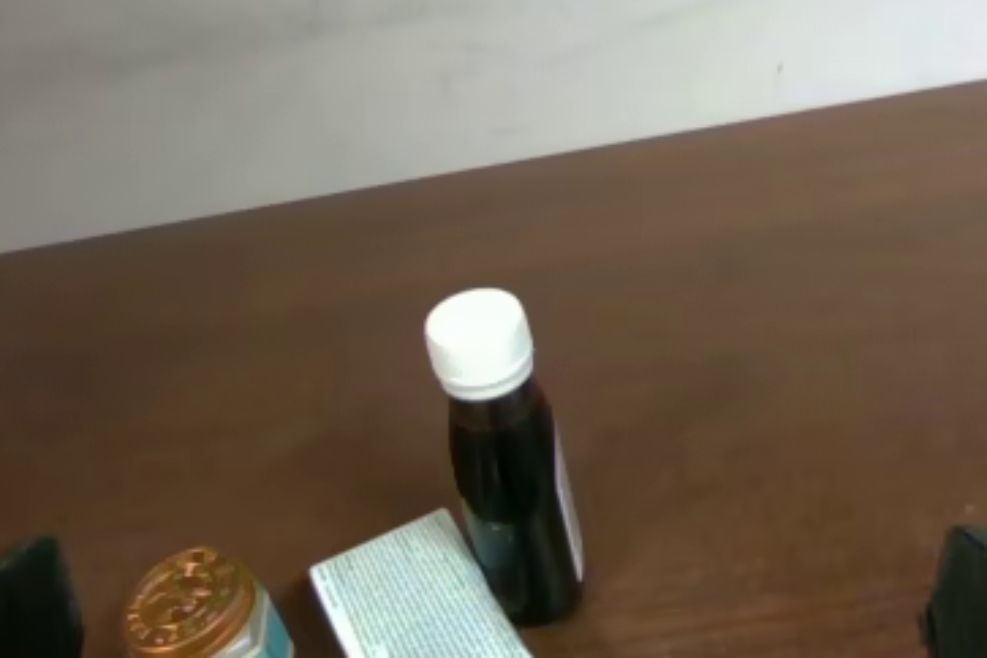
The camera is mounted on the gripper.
Planning a pinch grasp on the white cap: how wide is it (metres)? Tell me briefly.
Roughly 0.029 metres.

Measure how far the white cap @ [479, 341] and the small gold-lidded jar @ [205, 643] are from each other. Measure in metres. Tell me briefly.
Roughly 0.121 metres in a straight line.

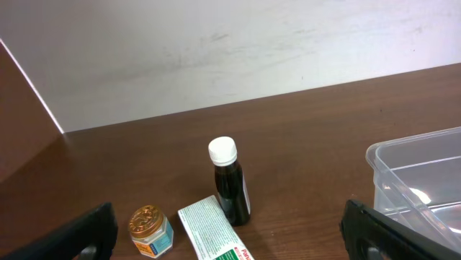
Planning a pinch grasp on the white screw cap: how wide is it (metres)? Tell me briefly.
Roughly 0.030 metres.

